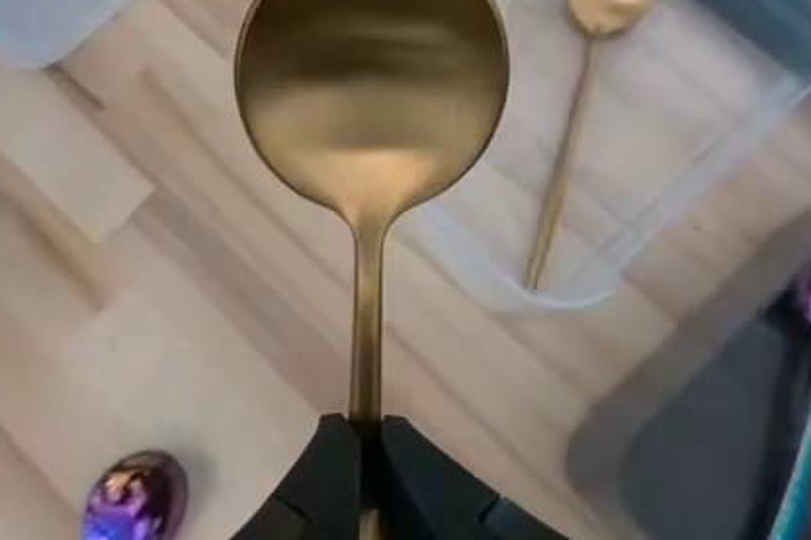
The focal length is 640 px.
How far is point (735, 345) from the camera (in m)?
0.283
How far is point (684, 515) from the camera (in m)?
0.276
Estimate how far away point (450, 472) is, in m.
0.083
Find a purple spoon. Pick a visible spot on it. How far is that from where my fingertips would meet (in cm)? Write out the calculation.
Where the fingertips would meet: at (376, 440), depth ≈ 10.9 cm
Purple spoon: at (137, 497), depth ≈ 26.8 cm
Ahead = object depth - fingertip depth = 26.8 - 10.9 = 15.9 cm
Right of the fingertips ≈ -8.5 cm
Down from the fingertips ≈ 5.1 cm
Total distance = √(ahead² + right² + down²) = √(15.9² + (-8.5)² + 5.1²) = 18.7 cm
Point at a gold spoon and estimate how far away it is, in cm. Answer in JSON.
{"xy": [372, 61], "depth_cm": 10.0}
